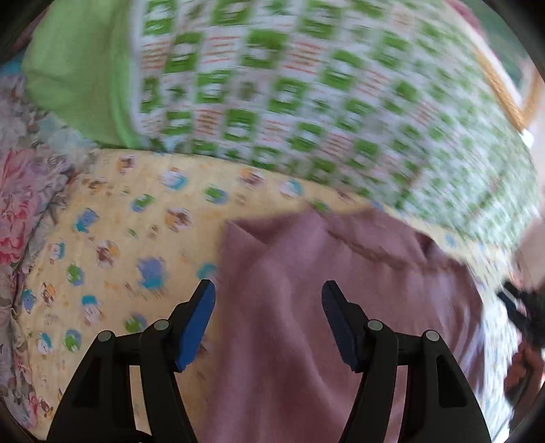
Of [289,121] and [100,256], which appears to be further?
[289,121]

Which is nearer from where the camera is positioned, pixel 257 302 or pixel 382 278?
pixel 257 302

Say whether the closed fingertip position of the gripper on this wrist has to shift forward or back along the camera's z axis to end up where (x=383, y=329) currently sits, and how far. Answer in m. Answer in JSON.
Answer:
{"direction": "back", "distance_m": 0.065}

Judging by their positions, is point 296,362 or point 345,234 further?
point 345,234

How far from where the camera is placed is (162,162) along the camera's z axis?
0.25 m

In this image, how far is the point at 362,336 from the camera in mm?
66

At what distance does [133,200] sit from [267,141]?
0.19m

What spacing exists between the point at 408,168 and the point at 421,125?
7.7 centimetres

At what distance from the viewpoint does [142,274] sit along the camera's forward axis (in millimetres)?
186

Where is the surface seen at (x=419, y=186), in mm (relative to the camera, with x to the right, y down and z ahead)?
(259, -73, 286)

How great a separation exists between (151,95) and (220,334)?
287 millimetres

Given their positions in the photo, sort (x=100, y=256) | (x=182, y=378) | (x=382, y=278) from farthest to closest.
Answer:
(x=382, y=278), (x=100, y=256), (x=182, y=378)

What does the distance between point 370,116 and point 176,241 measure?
0.27 metres

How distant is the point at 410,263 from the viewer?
0.25 meters

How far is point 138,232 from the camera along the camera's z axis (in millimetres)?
203

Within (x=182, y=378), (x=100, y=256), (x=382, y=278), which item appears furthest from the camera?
(x=382, y=278)

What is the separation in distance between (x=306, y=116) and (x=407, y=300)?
0.27 m

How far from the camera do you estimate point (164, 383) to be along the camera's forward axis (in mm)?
43

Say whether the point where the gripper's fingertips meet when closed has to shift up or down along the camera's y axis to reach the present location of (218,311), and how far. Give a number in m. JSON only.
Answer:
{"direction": "down", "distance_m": 0.045}

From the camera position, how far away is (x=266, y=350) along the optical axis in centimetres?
16.7

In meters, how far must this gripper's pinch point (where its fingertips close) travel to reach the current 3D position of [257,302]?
0.07

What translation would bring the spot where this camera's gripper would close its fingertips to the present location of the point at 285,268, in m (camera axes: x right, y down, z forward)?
(0.018, 0.005, 0.080)

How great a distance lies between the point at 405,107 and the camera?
190 mm

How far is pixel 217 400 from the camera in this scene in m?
0.14

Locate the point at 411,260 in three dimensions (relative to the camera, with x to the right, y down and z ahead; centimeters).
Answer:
(20.9, 4.7, 25.3)

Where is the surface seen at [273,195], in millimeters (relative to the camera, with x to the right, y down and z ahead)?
(6, -42, 264)

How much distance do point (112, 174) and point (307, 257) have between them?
0.926 feet
